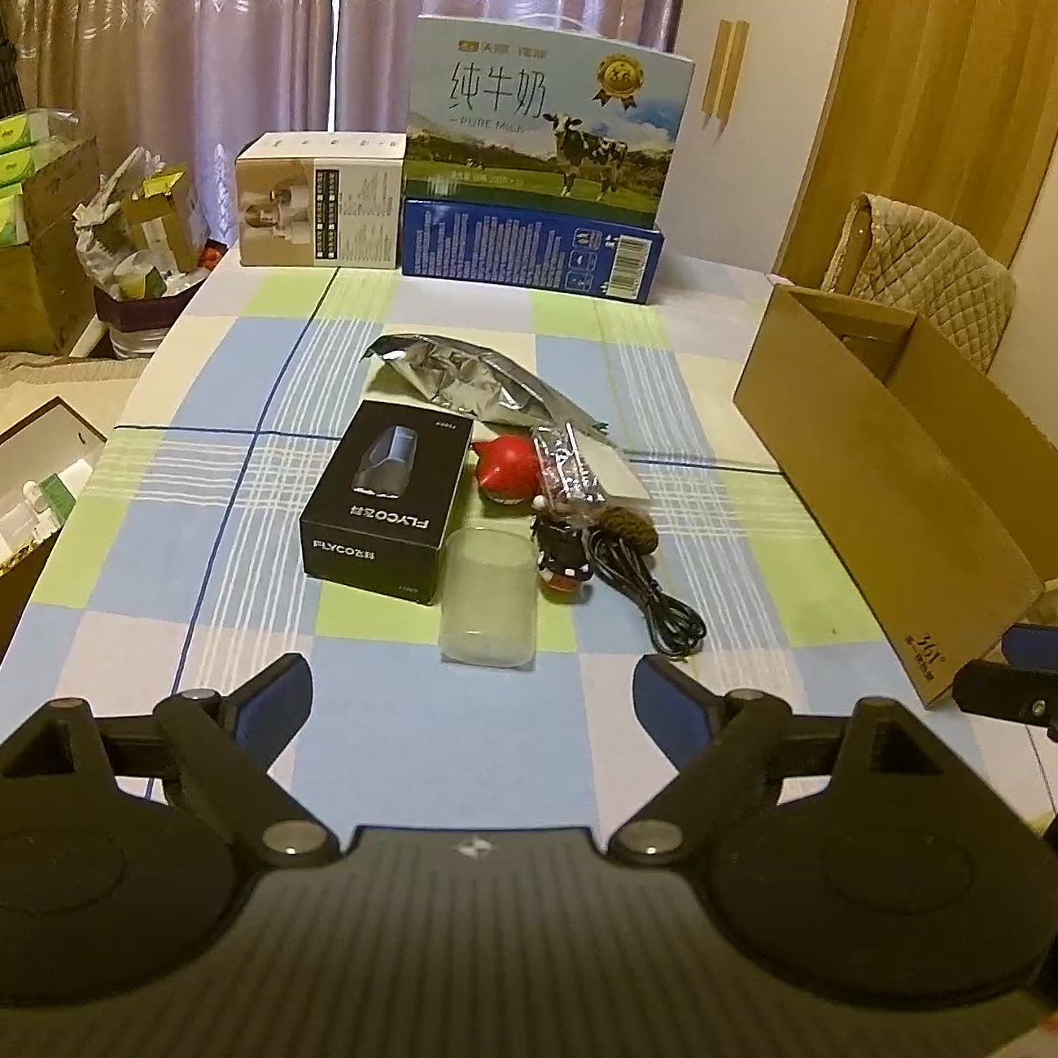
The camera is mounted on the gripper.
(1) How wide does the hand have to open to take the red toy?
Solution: 3.9 centimetres
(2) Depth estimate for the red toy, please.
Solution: 38.5 centimetres
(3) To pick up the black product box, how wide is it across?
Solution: 7.9 centimetres
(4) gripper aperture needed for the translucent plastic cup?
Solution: 5.4 centimetres
